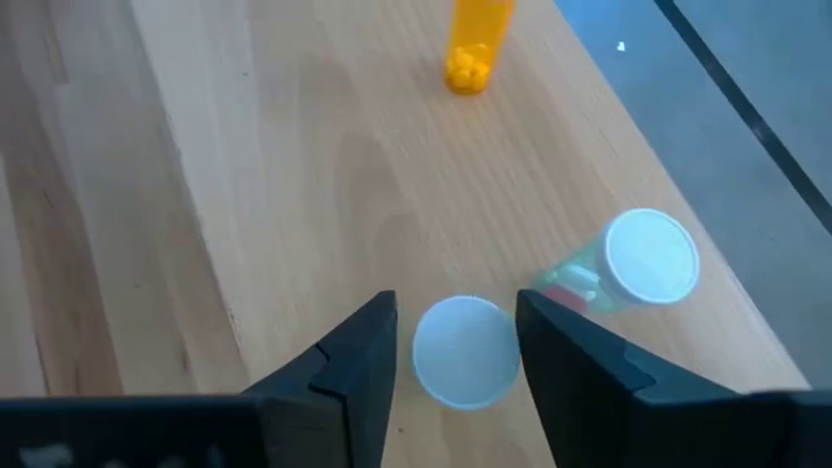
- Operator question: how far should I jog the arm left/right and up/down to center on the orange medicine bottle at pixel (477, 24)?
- 11mm right, then 75mm up
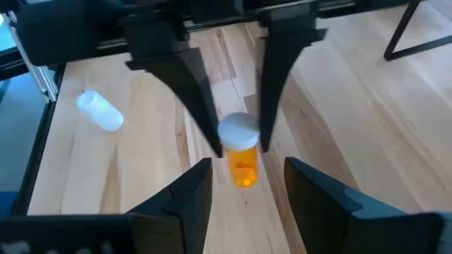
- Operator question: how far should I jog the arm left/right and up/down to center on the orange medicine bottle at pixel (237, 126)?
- 6mm left, then 10mm up
